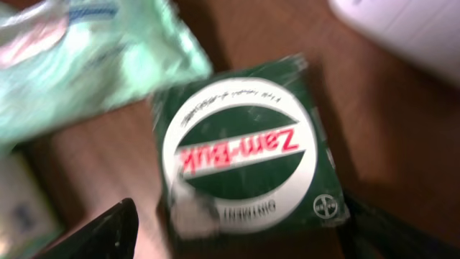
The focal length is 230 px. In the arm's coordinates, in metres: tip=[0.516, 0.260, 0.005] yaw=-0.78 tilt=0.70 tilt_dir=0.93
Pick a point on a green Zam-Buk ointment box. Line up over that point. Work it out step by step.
Green Zam-Buk ointment box: pixel (247, 144)
Spot straight below the gripper: (227, 214)
Error right in the image: about 0.009 m
Error up in the image: about 0.026 m
Image right, in the arm's axes = (cos(yaw), sin(yaw)) = (cos(-0.78), sin(-0.78)) = (0.711, -0.703)
Image up, in the arm's axes = (-sin(yaw), cos(yaw)) = (0.703, 0.711)
Move = error right * image right + error up * image up = 0.009 * (0.711, -0.703) + 0.026 * (0.703, 0.711) = (0.025, 0.012) m
Target = tip + move = (0.516, 0.260) + (0.025, 0.012) = (0.541, 0.272) m
Distance to move = sqrt(0.025^2 + 0.012^2) = 0.028 m
Lined up before the move (within 0.02 m)? 0.028 >= 0.02, so no
